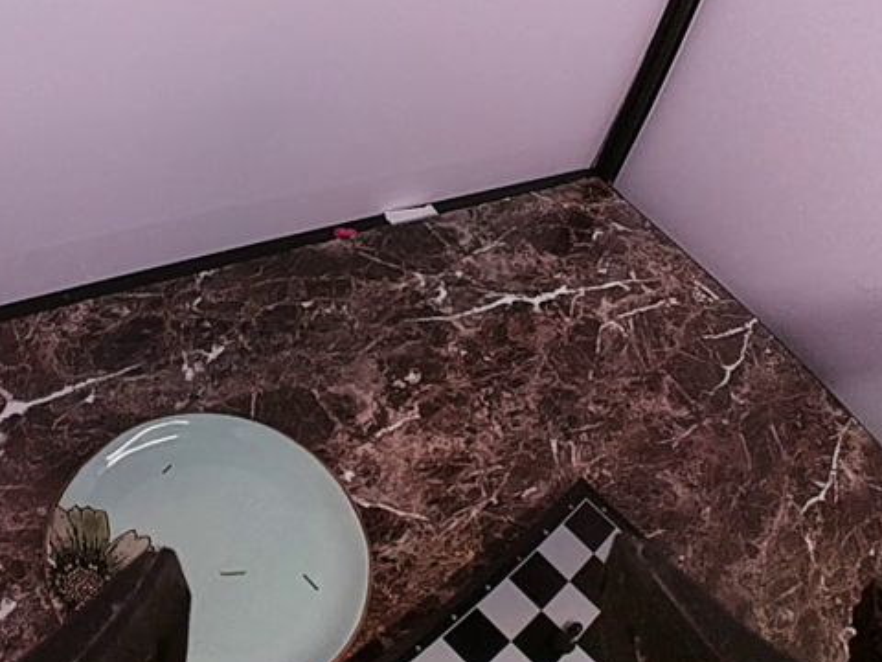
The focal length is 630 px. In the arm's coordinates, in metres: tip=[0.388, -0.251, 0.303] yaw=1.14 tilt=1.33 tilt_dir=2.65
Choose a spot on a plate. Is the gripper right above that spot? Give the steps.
Plate: pixel (263, 530)
Going straight down, the gripper lands: below the image
Error right in the image ≈ -0.016 m
Error up in the image ≈ 0.139 m
Image right, in the arm's axes = (cos(yaw), sin(yaw)) = (cos(1.14), sin(1.14)) = (0.418, 0.909)
Image up, in the arm's axes = (-sin(yaw), cos(yaw)) = (-0.909, 0.418)
Move = error right × image right + error up × image up = -0.016 × (0.418, 0.909) + 0.139 × (-0.909, 0.418) = (-0.133, 0.044) m
Target = tip + move = (0.388, -0.251) + (-0.133, 0.044) = (0.255, -0.207) m
Distance to move = √((-0.133)² + 0.044²) = 0.140 m
Lined up (within 0.02 m)? 0.140 ≥ 0.02, so no
